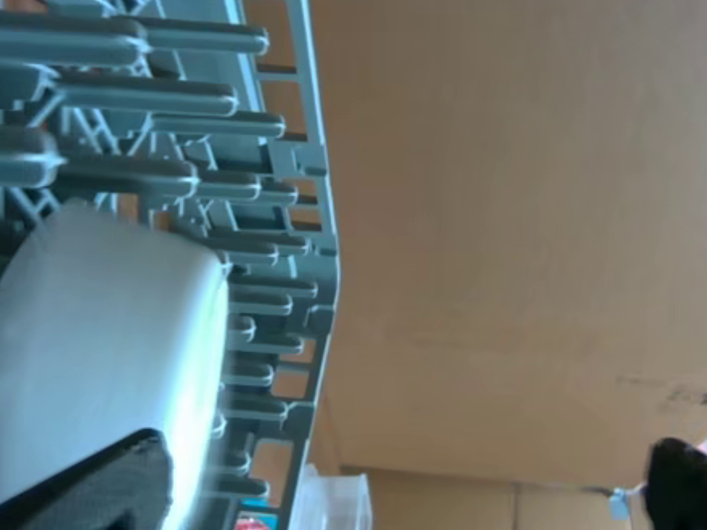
### How far is point <137, 167> from me, looking through this camera?
The distance between the camera and point <137, 167> comes out to 19.6 cm.

### What's the distance to point <625, 527> from the camera position?
Point <625, 527> is at a depth of 126.1 cm.

### Point <137, 167> to point <664, 368>, how far?
The real-world distance between point <137, 167> and point <664, 368> is approximately 83.6 cm.

### quick check: point <651, 156> or point <338, 209> closer to cam?
Looking at point <651, 156> and point <338, 209>, the camera sits closer to point <651, 156>.

